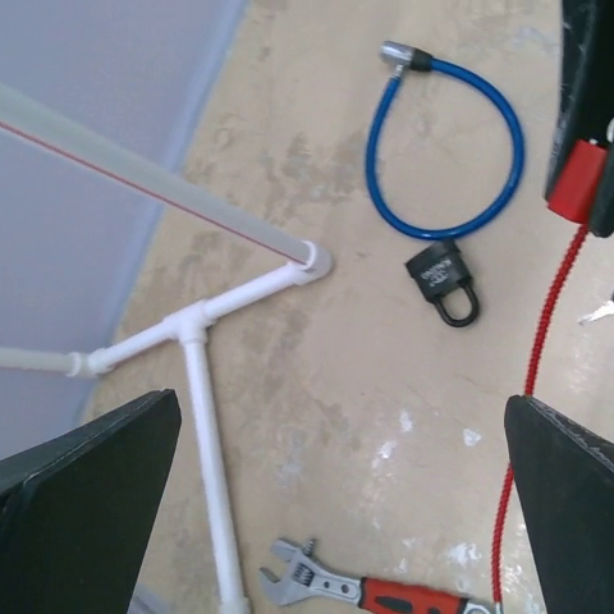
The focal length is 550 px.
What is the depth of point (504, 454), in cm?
52.1
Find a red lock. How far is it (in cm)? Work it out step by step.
Location: (576, 179)
Opposite edges: (565, 218), (587, 141)
Size in the image = sqrt((587 - 565)**2 + (218 - 141)**2) = 80 px
Physical size ~ 3.2 cm
Depth = focal length * physical size / size in the image = 550 * 3.2 / 80 = 22.0 cm
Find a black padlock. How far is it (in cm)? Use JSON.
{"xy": [445, 282], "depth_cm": 55.1}
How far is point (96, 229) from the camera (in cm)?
73.7
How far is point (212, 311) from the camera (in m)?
0.673
